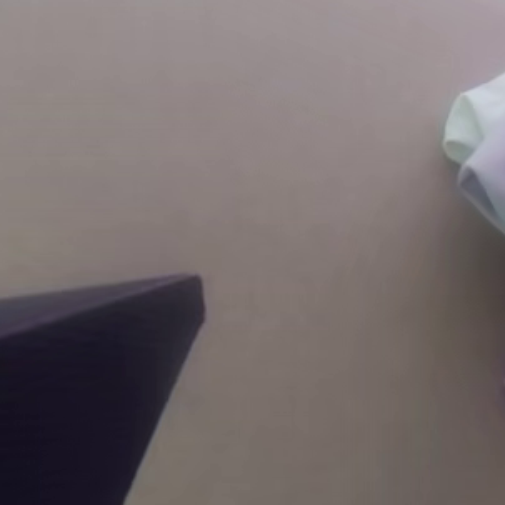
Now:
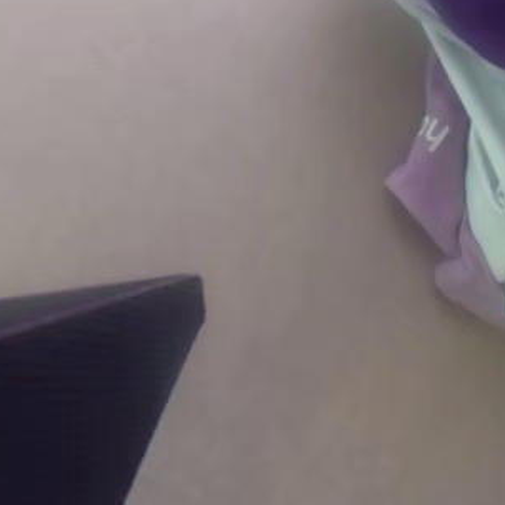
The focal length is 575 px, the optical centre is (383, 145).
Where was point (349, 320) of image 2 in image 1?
[479, 497]
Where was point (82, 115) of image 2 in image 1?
[243, 356]
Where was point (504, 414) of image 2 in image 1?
out of view
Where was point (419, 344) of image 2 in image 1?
out of view
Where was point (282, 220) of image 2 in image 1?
[420, 426]
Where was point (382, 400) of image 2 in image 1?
out of view
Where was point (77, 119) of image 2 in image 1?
[239, 359]
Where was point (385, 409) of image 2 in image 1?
out of view
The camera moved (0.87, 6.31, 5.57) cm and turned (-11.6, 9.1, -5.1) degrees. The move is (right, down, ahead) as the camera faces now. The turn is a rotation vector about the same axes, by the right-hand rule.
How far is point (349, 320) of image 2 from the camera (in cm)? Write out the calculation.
Same point in image 1: (479, 497)
Lens distortion: too large to triangulate
Estimated depth ~ 29.0 cm
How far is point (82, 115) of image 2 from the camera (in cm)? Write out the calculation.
Same point in image 1: (243, 356)
Lens distortion: too large to triangulate
Estimated depth ~ 25.0 cm
